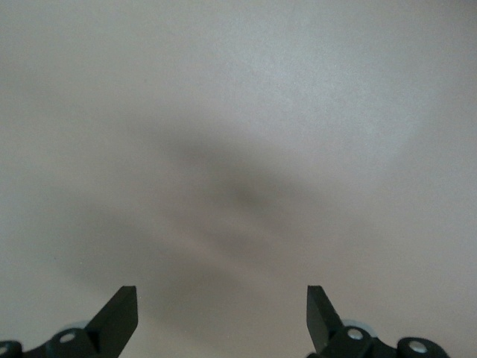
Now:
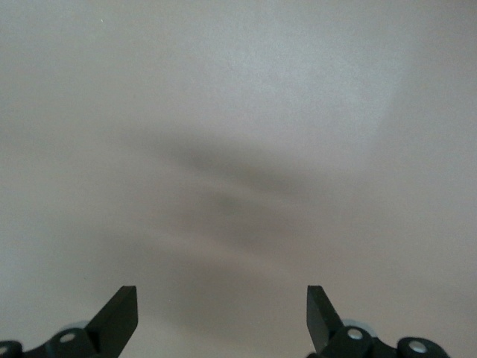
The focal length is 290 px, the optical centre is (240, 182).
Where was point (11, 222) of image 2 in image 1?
out of view
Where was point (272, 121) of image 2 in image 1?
[283, 135]
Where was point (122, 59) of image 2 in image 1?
[140, 39]
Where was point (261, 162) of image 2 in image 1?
[263, 176]
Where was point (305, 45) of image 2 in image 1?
[333, 65]
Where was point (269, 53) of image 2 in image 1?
[294, 65]
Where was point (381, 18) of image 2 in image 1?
[415, 53]
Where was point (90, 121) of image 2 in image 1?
[93, 97]
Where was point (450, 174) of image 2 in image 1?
[451, 225]
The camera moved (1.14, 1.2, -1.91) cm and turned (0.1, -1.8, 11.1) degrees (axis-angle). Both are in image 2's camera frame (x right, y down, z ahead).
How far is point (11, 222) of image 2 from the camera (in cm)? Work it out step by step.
Match in image 1: out of view, so can't triangulate
Depth ≈ 44.2 cm
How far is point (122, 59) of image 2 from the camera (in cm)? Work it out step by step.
Match in image 1: (140, 39)
Lens distortion: small
Corrected for the turn = (140, 39) rotated by (-0.1, 1.8, -11.1) degrees = (125, 62)
Parallax in x = 125 − 122 = 3 px, too small to triangulate
Depth ≈ 37.6 cm
